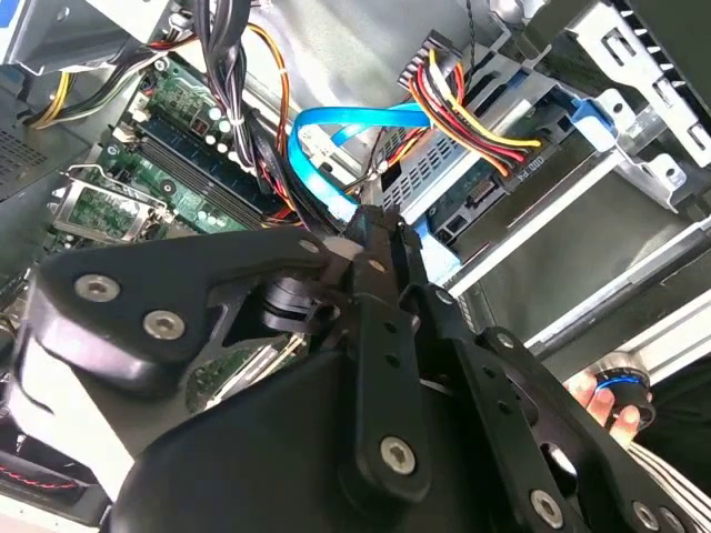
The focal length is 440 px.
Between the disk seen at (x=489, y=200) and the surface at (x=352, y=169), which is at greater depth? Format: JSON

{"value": "surface at (x=352, y=169)"}

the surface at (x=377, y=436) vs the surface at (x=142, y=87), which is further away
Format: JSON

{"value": "surface at (x=142, y=87)"}

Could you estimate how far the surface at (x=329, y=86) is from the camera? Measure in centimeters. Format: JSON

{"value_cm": 30.1}

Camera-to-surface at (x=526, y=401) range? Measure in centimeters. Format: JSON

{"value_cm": 10.6}

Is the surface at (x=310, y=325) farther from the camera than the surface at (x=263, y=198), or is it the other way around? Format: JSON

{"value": "surface at (x=263, y=198)"}

